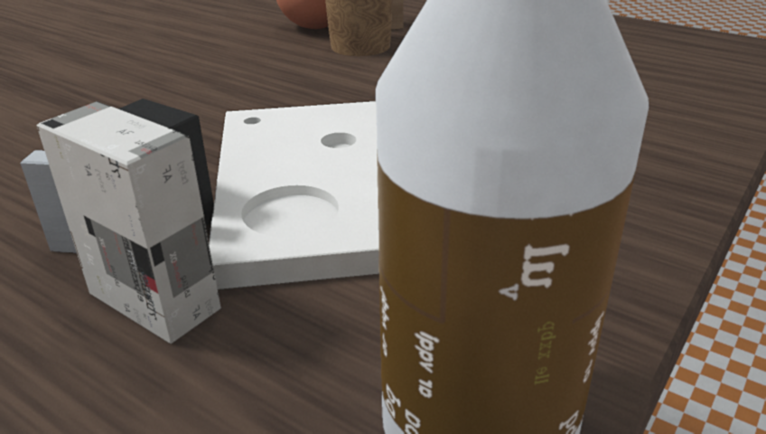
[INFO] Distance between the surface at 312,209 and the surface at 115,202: 11 centimeters
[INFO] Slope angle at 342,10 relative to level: 87 deg
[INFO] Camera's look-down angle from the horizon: 33 deg
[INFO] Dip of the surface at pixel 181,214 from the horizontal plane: 90 deg
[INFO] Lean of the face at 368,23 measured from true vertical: 3 deg
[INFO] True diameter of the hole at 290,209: 4 centimeters
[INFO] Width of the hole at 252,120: 1 centimeter
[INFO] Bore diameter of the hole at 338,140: 2 centimeters
